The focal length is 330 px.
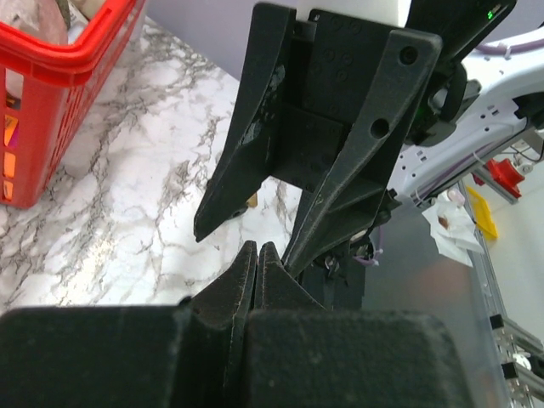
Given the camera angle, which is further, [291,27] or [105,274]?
[105,274]

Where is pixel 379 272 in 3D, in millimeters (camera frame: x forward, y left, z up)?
(634, -201, -123)

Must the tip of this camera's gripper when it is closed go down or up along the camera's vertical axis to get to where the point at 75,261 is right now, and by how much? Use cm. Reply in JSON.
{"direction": "down", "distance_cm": 4.0}

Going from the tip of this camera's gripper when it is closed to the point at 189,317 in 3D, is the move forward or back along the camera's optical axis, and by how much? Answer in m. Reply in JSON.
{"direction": "back", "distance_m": 0.110}

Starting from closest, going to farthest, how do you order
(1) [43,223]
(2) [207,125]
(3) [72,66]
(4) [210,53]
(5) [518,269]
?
(3) [72,66]
(1) [43,223]
(2) [207,125]
(4) [210,53]
(5) [518,269]

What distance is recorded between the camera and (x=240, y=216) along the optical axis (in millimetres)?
527

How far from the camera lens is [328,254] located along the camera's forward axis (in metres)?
0.578

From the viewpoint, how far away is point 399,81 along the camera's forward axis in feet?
0.467

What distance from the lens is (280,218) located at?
1.876ft

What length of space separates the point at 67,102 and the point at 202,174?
0.279m

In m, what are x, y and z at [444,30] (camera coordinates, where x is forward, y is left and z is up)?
(0.194, -0.101, 0.105)

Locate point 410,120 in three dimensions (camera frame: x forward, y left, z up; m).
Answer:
(0.159, -0.066, 0.042)

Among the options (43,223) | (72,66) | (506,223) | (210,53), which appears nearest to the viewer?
(72,66)

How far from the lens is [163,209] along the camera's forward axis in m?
0.458

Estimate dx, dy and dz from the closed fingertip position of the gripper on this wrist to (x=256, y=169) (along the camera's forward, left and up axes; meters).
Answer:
(0.041, 0.004, 0.041)

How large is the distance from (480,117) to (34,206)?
0.558m

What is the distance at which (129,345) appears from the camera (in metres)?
0.031

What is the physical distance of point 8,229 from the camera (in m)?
0.343

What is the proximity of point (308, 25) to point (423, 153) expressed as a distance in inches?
14.41

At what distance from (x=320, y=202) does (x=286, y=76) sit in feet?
0.240

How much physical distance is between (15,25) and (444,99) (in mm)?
328

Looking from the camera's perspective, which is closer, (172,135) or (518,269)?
(172,135)

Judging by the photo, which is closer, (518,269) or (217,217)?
(217,217)

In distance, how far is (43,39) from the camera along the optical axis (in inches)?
10.80

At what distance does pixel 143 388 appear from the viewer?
30 millimetres

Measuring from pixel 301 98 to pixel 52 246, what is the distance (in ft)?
1.064

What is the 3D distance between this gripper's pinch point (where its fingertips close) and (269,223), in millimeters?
401
